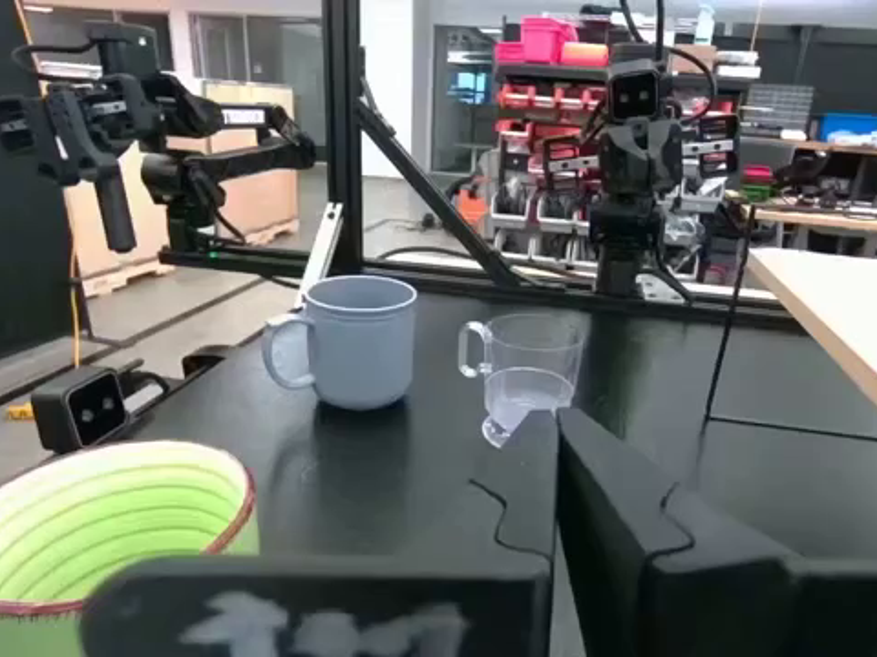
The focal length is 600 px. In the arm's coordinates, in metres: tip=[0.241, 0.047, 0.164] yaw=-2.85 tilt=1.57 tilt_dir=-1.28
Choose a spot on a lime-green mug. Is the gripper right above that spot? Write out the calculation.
Lime-green mug: at (128, 502)
Where the gripper would land: below the picture
Gap right in the picture ≈ -0.148 m
Gap up in the picture ≈ 0.092 m
Picture right, in the arm's axes = (cos(yaw), sin(yaw)) = (cos(-2.85), sin(-2.85)) = (-0.958, -0.287)
Picture up, in the arm's axes = (-sin(yaw), cos(yaw)) = (0.287, -0.958)
Move = gap right × picture right + gap up × picture up = -0.148 × (-0.958, -0.287) + 0.092 × (0.287, -0.958) = (0.168, -0.046) m
New position = tip + move = (0.241, 0.047) + (0.168, -0.046) = (0.409, 0.001) m
Length of the move = √(0.168² + (-0.046)²) = 0.174 m
Lined up (within 0.02 m)? 0.174 ≥ 0.02, so no
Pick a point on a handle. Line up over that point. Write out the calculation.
Handle: at (285, 322)
Where the gripper would land: below the picture
Gap right in the picture ≈ -0.169 m
Gap up in the picture ≈ 0.335 m
Picture right, in the arm's axes = (cos(yaw), sin(yaw)) = (cos(-2.85), sin(-2.85)) = (-0.958, -0.287)
Picture up, in the arm's axes = (-sin(yaw), cos(yaw)) = (0.287, -0.958)
Move = gap right × picture right + gap up × picture up = -0.169 × (-0.958, -0.287) + 0.335 × (0.287, -0.958) = (0.258, -0.272) m
New position = tip + move = (0.241, 0.047) + (0.258, -0.272) = (0.499, -0.225) m
Length of the move = √(0.258² + (-0.272)²) = 0.375 m
Lined up before the move (within 0.02 m)? 0.375 ≥ 0.02, so no
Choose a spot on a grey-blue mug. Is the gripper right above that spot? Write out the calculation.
Grey-blue mug: at (355, 318)
Where the gripper would land: below the picture
Gap right in the picture ≈ -0.109 m
Gap up in the picture ≈ 0.314 m
Picture right, in the arm's axes = (cos(yaw), sin(yaw)) = (cos(-2.85), sin(-2.85)) = (-0.958, -0.287)
Picture up, in the arm's axes = (-sin(yaw), cos(yaw)) = (0.287, -0.958)
Move = gap right × picture right + gap up × picture up = -0.109 × (-0.958, -0.287) + 0.314 × (0.287, -0.958) = (0.195, -0.270) m
New position = tip + move = (0.241, 0.047) + (0.195, -0.270) = (0.436, -0.223) m
Length of the move = √(0.195² + (-0.270)²) = 0.333 m
Lined up (within 0.02 m)? 0.333 ≥ 0.02, so no
